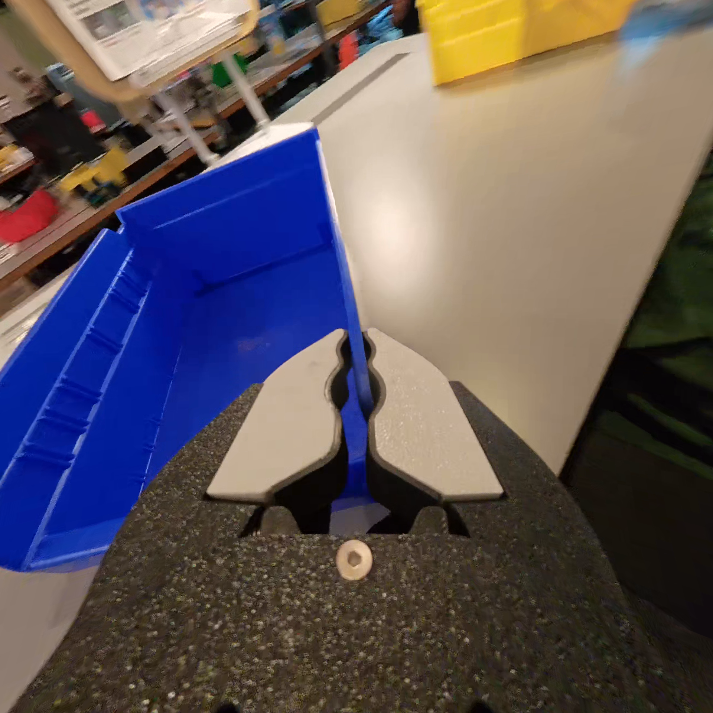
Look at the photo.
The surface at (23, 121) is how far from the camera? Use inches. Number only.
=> 81.3
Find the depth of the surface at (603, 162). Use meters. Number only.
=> 0.283
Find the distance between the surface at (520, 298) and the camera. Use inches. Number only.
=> 8.8
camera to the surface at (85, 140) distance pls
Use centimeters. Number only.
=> 194.6
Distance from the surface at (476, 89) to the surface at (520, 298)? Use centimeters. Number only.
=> 44.3
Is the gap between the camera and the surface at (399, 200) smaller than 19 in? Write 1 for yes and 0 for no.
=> 1
